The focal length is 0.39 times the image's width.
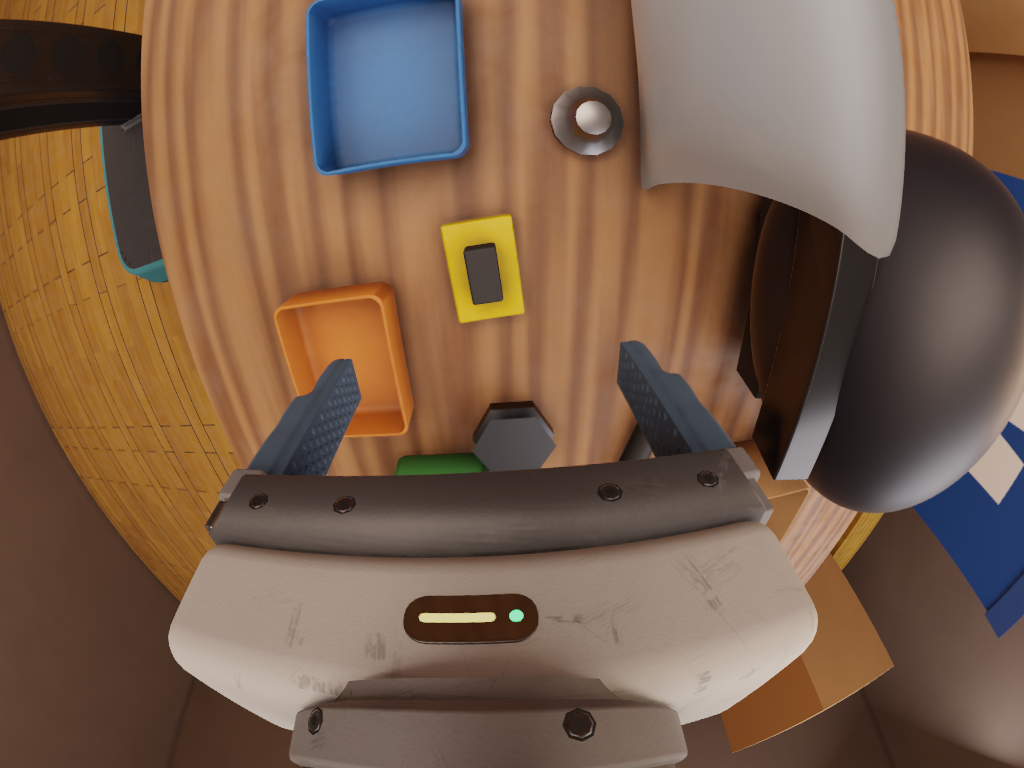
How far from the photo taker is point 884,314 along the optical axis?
0.470 feet

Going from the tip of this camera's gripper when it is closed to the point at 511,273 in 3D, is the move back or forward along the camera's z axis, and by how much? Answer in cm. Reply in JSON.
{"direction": "forward", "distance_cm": 11.5}

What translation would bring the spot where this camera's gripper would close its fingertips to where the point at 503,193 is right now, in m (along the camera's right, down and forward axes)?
(0.005, -0.130, 0.098)

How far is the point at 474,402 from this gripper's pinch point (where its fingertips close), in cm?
18.8

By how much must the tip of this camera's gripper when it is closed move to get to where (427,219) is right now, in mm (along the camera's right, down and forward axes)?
(-50, -113, 105)

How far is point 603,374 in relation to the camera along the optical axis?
34.1cm

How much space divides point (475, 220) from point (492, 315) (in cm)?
7.2

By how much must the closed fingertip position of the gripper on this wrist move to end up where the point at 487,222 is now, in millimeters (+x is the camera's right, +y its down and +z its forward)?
(-6, -105, 96)

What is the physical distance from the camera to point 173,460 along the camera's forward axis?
112.4cm

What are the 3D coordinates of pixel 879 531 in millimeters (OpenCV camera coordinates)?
(2211, 888, 1556)

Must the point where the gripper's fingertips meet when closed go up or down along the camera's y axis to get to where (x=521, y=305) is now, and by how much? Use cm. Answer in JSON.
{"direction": "up", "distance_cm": 5.2}

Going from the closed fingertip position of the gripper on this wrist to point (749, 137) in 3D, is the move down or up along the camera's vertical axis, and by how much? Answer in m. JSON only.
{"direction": "up", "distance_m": 0.088}

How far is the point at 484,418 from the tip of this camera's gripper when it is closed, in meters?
0.188

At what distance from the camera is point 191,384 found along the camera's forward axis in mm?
971

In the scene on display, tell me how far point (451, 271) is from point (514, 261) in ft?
0.149

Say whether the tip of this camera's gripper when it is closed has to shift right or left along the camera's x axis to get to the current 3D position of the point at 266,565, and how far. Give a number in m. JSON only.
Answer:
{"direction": "left", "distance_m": 0.032}

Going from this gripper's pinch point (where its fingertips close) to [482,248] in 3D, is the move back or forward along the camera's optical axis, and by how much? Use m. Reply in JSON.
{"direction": "forward", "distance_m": 0.090}

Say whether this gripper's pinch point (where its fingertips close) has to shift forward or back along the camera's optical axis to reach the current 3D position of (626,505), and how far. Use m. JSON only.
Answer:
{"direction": "back", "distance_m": 0.096}

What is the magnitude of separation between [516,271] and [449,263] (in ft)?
0.158

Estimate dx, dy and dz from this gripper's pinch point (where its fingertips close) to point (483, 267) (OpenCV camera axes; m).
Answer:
(-0.008, -0.072, 0.096)
